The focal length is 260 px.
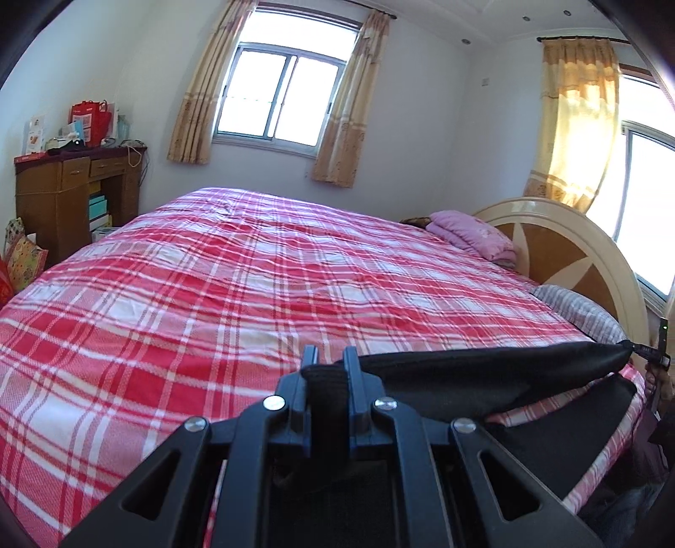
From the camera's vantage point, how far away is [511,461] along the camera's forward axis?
1.71 inches

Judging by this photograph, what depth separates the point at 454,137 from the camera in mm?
2102

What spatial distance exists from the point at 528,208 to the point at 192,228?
6.038 ft

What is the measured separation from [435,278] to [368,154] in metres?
1.832

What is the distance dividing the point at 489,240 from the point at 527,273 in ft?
1.302

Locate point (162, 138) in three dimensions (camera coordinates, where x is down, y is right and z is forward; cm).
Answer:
(-130.1, -145.4, 161.7)

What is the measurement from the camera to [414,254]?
890 millimetres

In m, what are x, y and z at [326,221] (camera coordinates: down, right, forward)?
(-0.253, -0.011, 0.972)

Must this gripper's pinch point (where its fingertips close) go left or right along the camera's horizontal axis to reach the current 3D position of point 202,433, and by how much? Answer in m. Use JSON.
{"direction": "left", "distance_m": 0.036}

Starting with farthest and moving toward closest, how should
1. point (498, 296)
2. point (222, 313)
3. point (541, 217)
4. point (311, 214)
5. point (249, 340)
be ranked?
point (541, 217) > point (311, 214) > point (498, 296) > point (222, 313) > point (249, 340)

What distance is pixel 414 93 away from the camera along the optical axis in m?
1.875

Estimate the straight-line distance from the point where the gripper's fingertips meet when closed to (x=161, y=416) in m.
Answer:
0.140

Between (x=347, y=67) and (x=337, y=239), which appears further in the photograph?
(x=347, y=67)

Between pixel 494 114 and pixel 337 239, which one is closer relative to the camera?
pixel 337 239

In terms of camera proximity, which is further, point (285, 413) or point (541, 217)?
point (541, 217)

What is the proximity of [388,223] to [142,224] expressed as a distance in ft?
4.202

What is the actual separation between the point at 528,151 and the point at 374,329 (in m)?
1.963

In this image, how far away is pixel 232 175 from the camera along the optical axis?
195.8 centimetres

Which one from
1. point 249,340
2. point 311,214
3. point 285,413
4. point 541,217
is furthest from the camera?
point 541,217

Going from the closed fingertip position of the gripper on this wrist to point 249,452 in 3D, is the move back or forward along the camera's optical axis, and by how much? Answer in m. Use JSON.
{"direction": "back", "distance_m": 0.077}

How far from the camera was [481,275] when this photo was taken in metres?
0.930

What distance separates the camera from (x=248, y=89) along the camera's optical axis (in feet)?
5.573

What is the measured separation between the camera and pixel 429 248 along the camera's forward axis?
107.6 centimetres

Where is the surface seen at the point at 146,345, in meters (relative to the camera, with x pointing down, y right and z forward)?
(0.055, -0.176, 0.198)

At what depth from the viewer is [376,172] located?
7.153ft

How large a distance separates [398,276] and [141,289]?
0.544 metres

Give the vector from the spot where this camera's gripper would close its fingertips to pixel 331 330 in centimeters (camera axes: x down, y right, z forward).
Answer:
(2.2, 0.3, 20.9)
